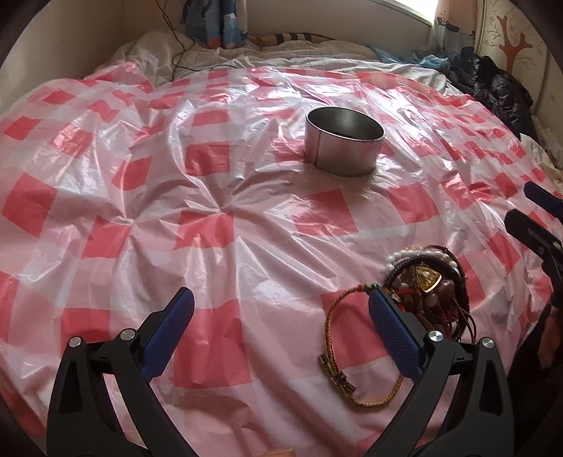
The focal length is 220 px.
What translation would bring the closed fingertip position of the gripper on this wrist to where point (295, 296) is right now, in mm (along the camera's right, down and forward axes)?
(11, 12, 15)

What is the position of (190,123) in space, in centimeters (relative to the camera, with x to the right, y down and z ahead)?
(-13.8, -16.4, 28.6)

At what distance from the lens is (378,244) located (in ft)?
0.59

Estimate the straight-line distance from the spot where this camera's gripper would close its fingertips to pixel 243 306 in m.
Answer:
0.03

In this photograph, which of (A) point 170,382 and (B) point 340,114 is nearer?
(A) point 170,382

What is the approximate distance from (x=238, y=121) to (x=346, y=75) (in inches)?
19.08

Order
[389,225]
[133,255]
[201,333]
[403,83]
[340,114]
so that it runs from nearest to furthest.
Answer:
[201,333], [133,255], [389,225], [340,114], [403,83]

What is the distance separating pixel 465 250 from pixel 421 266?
102mm

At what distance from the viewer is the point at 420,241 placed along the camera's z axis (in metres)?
0.18

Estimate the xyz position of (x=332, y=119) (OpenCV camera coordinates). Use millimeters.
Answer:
(73, -151, 266)

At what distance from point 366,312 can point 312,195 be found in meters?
0.13

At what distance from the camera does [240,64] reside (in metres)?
0.56

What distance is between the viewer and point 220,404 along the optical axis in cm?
9.2

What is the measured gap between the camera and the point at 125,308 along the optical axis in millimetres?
122

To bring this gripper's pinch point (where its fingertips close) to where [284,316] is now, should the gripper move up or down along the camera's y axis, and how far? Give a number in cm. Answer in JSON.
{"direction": "down", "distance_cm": 2.2}

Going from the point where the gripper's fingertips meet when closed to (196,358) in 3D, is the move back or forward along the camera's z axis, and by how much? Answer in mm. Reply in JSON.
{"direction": "back", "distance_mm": 21}

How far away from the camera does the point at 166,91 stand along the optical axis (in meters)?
0.44

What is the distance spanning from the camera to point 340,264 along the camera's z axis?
0.16 m

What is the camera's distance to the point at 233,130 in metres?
0.28

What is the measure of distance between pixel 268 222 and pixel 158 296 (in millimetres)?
114

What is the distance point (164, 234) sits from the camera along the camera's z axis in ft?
0.57

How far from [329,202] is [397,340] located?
0.514 feet

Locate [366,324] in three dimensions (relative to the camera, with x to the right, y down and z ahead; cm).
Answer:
(6.0, 6.5, 13.0)

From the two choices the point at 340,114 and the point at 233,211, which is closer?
the point at 233,211

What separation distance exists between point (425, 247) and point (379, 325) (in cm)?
11.2

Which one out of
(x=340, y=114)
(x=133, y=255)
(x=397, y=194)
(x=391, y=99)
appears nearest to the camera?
(x=133, y=255)

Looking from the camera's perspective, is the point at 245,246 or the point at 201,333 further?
the point at 245,246
